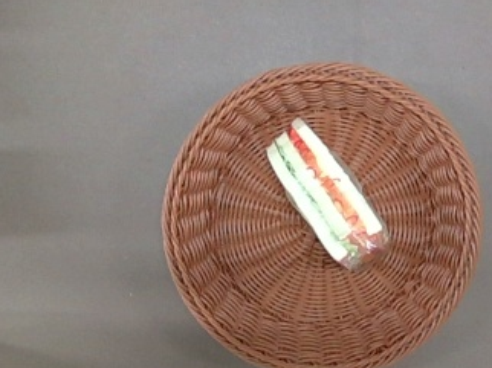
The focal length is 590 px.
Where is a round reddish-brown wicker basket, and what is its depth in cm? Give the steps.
Position in the image: (252, 271)
Edges: (164, 220), (480, 220)
Apparent span = 480 - 164 = 316 px
Physical span: about 29.0 cm
Depth = focal length * physical span / apparent span = 590 * 29.0 / 316 = 54.1 cm
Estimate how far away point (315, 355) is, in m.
0.575
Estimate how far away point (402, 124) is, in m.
0.556
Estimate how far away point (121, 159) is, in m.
0.592
